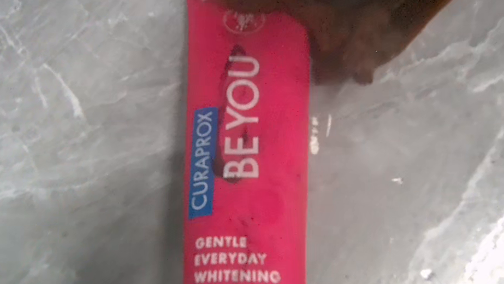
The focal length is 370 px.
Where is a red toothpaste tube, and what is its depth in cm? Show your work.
Location: (248, 51)
Opposite edges: (184, 248), (305, 249)
Apparent span = sqrt((305 - 184)**2 + (249 - 248)**2) = 121 px
True span ~ 3.3 cm
Distance = focal length * true span / apparent span = 370 * 3.3 / 121 = 10.1 cm
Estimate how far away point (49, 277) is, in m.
0.127
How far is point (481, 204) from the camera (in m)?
0.117
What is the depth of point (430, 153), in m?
0.121
